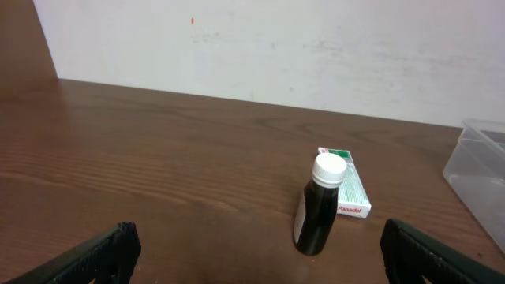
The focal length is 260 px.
<question>how far is the box seen at (474, 170) off the gripper centerline, left or right?
(1) 31.8 centimeters to the right
(2) 31.8 centimeters to the left</question>
<answer>(1)</answer>
<question>how far is the bottle off the gripper centerline, left or right?
(1) 5.9 centimeters to the right
(2) 5.9 centimeters to the left</question>
<answer>(1)</answer>
<question>What is the depth gap between the gripper fingertips and the bottle, along the approach direction only?
(1) 18.9 centimeters
(2) 12.3 centimeters
(3) 8.0 centimeters</question>
<answer>(2)</answer>
<question>please estimate depth for the box seen at (474, 170)
(1) 36.6 centimeters
(2) 17.0 centimeters
(3) 78.7 centimeters
(4) 169.2 centimeters</question>
<answer>(1)</answer>
